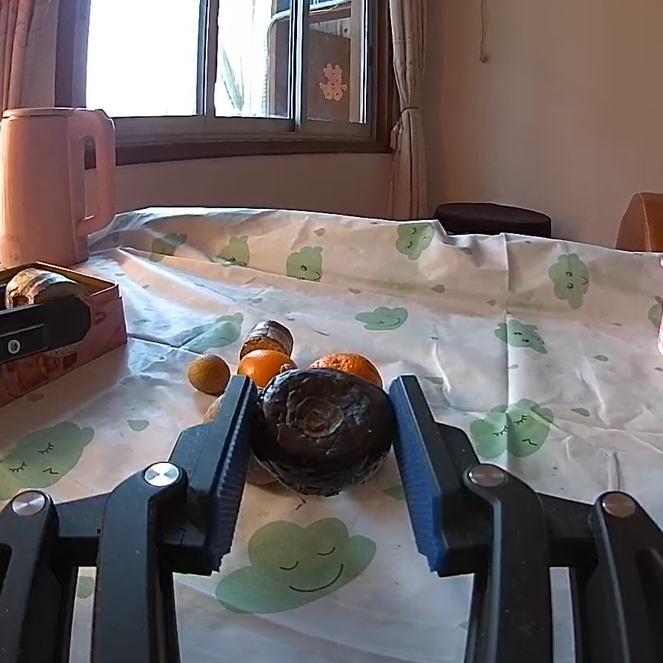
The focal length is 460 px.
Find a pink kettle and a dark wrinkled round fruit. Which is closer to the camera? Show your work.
Pink kettle: at (48, 145), depth ≈ 49.4 cm
Dark wrinkled round fruit: at (324, 426), depth ≈ 10.4 cm
Comparison: 10.4 < 49.4
Answer: dark wrinkled round fruit
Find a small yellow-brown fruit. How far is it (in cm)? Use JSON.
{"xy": [209, 372], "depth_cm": 27.7}
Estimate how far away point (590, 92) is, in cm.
198.4
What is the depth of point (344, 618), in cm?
12.8
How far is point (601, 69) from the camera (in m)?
1.904
